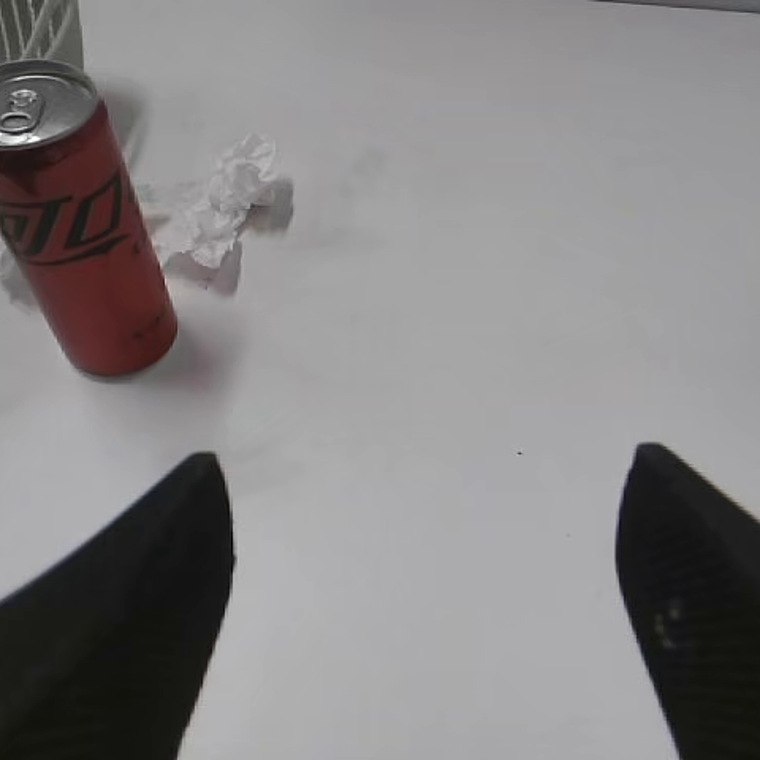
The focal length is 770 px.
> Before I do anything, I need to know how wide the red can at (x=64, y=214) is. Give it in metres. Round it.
0.05 m.
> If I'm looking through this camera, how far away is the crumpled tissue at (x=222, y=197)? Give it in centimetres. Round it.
45 cm.
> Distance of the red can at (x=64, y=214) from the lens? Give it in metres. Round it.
0.30 m.
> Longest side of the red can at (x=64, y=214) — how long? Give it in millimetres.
145 mm.
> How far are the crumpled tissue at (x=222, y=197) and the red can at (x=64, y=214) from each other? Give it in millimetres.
149 mm.
